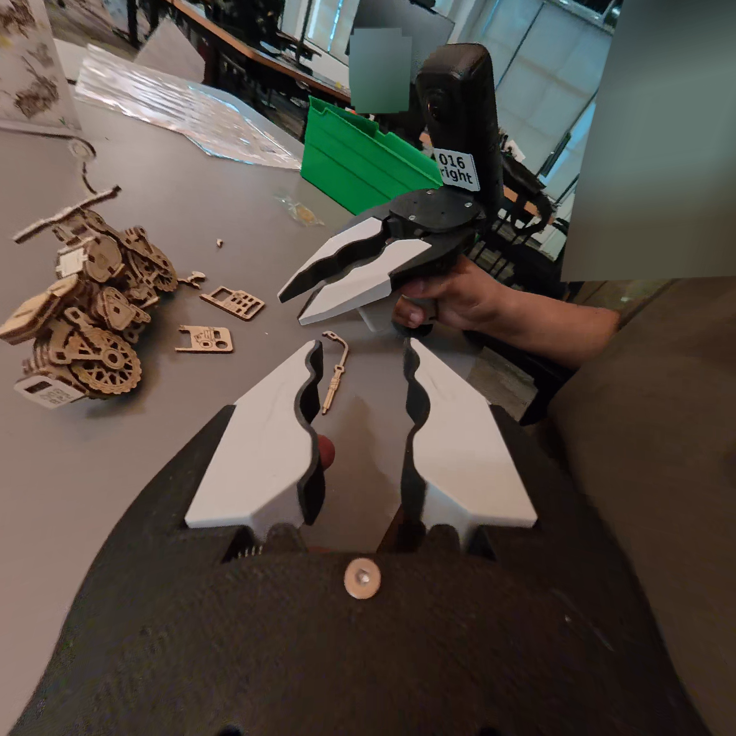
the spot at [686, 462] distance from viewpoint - 15.8 cm
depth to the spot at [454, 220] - 21.9 cm
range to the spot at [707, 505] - 14.2 cm
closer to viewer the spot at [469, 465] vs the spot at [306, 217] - the spot at [469, 465]
